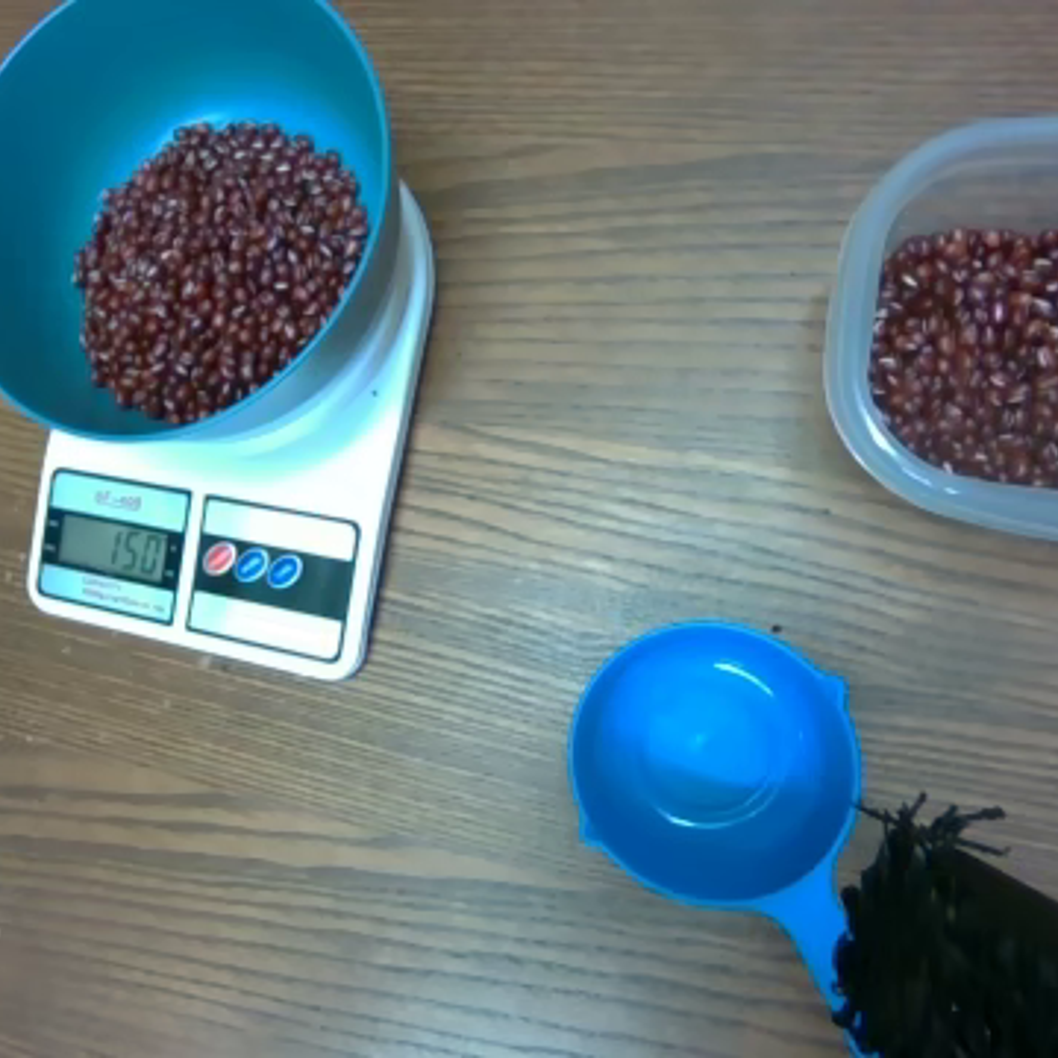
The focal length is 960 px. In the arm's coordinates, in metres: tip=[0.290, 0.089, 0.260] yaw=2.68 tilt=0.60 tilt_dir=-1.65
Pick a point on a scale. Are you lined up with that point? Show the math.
Scale: at (210, 542)
Spot straight below the gripper: (581, 717)
Offset right in the image ≈ -0.150 m
Offset up in the image ≈ 0.064 m
Image right, in the arm's axes = (cos(yaw), sin(yaw)) = (cos(2.68), sin(2.68)) = (-0.895, 0.445)
Image up, in the arm's axes = (-sin(yaw), cos(yaw)) = (-0.445, -0.895)
Move = offset right · image right + offset up · image up = -0.150 · (-0.895, 0.445) + 0.064 · (-0.445, -0.895) = (0.106, -0.124) m
Goal = tip + move = (0.290, 0.089) + (0.106, -0.124) = (0.396, -0.035) m
Distance to move = √(0.106² + (-0.124)²) = 0.163 m
Lined up (within 0.02 m)? 0.163 ≥ 0.02, so no
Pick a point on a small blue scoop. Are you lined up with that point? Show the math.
Small blue scoop: at (718, 783)
Spot straight below the gripper: (581, 717)
Offset right in the image ≈ 0.042 m
Offset up in the image ≈ -0.022 m
Image right, in the arm's axes = (cos(yaw), sin(yaw)) = (cos(2.68), sin(2.68)) = (-0.895, 0.445)
Image up, in the arm's axes = (-sin(yaw), cos(yaw)) = (-0.445, -0.895)
Move = offset right · image right + offset up · image up = 0.042 · (-0.895, 0.445) + (-0.022) · (-0.445, -0.895) = (-0.028, 0.038) m
Goal = tip + move = (0.290, 0.089) + (-0.028, 0.038) = (0.262, 0.127) m
Distance to move = √((-0.028)² + 0.038²) = 0.047 m
Lined up (within 0.02 m)? 0.047 ≥ 0.02, so no
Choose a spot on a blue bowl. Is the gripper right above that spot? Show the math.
Blue bowl: at (124, 72)
Spot straight below the gripper: (581, 717)
Offset right in the image ≈ -0.164 m
Offset up in the image ≈ 0.237 m
Image right, in the arm's axes = (cos(yaw), sin(yaw)) = (cos(2.68), sin(2.68)) = (-0.895, 0.445)
Image up, in the arm's axes = (-sin(yaw), cos(yaw)) = (-0.445, -0.895)
Move = offset right · image right + offset up · image up = -0.164 · (-0.895, 0.445) + 0.237 · (-0.445, -0.895) = (0.041, -0.285) m
Goal = tip + move = (0.290, 0.089) + (0.041, -0.285) = (0.331, -0.196) m
Distance to move = √(0.041² + (-0.285)²) = 0.288 m
Lined up (within 0.02 m)? 0.288 ≥ 0.02, so no
